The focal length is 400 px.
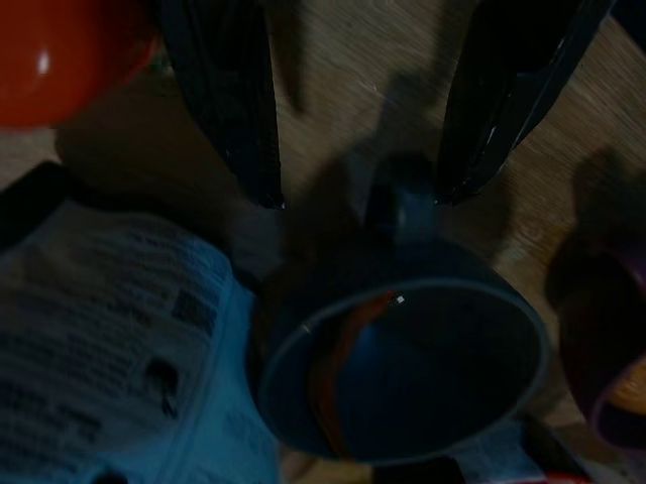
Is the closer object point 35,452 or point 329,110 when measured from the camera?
point 35,452

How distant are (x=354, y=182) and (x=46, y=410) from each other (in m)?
0.122

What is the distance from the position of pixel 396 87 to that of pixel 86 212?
120mm

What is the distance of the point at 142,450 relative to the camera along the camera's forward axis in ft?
0.337

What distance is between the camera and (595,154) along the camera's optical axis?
166mm

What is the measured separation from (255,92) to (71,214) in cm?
10.0

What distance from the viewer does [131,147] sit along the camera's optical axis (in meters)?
0.146

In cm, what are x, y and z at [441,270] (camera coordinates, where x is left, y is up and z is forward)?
(-3.2, -0.6, 10.8)

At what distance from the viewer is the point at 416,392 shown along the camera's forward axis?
0.571 feet

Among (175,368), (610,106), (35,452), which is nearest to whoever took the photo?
(35,452)

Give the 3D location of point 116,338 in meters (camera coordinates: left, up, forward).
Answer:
(0.059, -0.025, 0.111)

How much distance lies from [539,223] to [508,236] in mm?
15

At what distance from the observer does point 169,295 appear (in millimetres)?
131

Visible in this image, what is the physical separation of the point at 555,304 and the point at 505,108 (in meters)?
0.186

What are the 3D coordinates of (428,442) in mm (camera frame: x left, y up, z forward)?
(-43, -80, 163)

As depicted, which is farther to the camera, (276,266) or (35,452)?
(276,266)

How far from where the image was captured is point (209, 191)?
0.519ft

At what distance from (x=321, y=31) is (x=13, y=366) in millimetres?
126

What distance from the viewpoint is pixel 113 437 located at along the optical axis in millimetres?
99

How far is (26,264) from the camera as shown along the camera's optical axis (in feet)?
0.374

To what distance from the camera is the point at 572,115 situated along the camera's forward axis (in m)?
0.153

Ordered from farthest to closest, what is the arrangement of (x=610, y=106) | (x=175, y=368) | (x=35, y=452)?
(x=610, y=106), (x=175, y=368), (x=35, y=452)

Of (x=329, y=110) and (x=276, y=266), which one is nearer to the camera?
(x=329, y=110)
